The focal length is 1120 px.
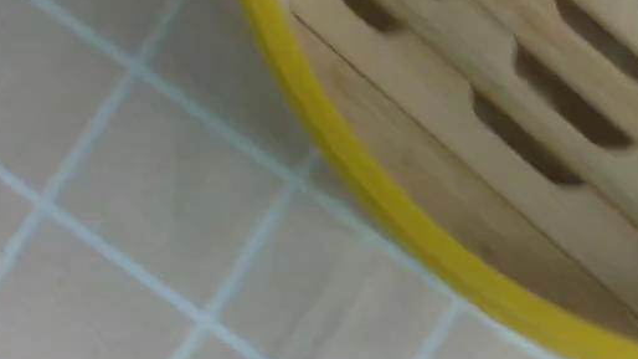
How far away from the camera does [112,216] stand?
0.903 ft

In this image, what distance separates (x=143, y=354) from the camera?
27.1 cm

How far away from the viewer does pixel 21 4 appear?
284 mm

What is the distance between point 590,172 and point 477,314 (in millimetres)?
42

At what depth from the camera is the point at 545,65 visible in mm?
256

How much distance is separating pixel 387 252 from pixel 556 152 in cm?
4.6

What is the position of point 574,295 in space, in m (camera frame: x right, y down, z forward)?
(0.057, 0.026, 0.246)

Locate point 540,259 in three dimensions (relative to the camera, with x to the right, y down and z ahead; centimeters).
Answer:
(5.0, 1.8, 24.9)

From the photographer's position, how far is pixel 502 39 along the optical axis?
259 mm

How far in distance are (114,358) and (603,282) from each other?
11.6cm

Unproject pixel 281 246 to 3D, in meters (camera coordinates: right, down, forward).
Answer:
(-0.009, 0.016, 0.267)

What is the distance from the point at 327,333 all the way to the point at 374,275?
1.8 cm

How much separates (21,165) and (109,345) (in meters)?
0.049

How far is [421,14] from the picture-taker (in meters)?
0.263

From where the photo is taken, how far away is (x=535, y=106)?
0.256 meters

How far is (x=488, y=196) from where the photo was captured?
254mm

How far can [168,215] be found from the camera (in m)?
0.273

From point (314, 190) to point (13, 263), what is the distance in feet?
0.245
